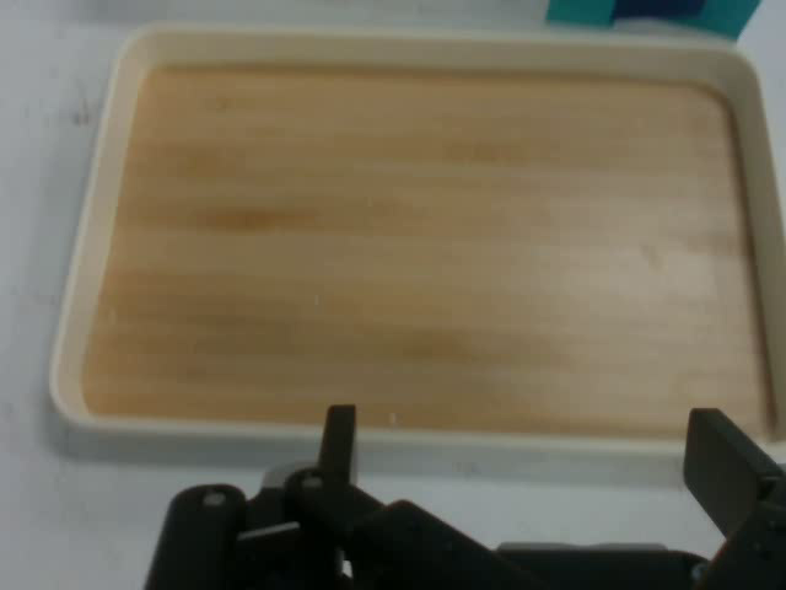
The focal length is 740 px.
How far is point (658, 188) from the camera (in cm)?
34.5
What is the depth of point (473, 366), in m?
0.315
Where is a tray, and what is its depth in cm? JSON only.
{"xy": [86, 307], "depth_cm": 32.1}
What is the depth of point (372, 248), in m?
0.334
